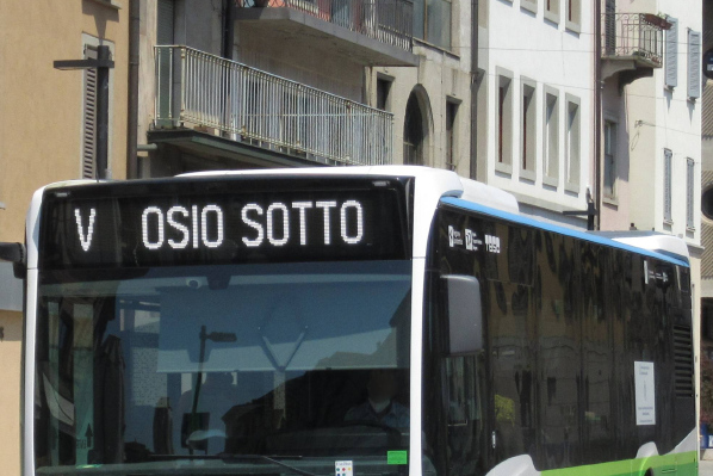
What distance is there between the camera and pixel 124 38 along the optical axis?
96.1 feet

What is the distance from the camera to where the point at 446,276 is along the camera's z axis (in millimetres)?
13604

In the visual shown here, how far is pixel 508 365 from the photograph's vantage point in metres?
15.0

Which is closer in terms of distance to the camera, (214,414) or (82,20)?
(214,414)

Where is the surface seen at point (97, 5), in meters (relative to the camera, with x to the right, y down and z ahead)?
(-3.36, -3.01, 28.46)

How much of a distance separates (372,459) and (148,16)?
690 inches

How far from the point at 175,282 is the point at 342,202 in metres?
1.14

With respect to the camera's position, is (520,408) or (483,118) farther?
(483,118)

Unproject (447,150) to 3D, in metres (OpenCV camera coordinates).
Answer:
(1.78, -1.69, 42.81)

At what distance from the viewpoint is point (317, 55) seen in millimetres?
36740

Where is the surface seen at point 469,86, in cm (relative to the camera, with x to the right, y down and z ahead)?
(224, -301, 4366)

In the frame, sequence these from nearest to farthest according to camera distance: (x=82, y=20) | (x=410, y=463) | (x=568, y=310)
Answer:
(x=410, y=463) < (x=568, y=310) < (x=82, y=20)

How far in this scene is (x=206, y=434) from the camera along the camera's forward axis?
13.3 metres

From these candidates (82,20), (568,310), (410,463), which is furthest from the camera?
(82,20)

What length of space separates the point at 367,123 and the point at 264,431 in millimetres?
22472

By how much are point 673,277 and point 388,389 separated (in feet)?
27.4

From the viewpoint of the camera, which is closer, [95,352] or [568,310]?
[95,352]

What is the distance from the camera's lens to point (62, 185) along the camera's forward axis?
14.2 meters

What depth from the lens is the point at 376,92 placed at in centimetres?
3943

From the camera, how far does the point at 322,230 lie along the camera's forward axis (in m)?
13.5

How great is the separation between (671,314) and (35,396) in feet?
28.7

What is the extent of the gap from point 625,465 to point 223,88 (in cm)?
1395

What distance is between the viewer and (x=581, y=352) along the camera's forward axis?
1714 centimetres
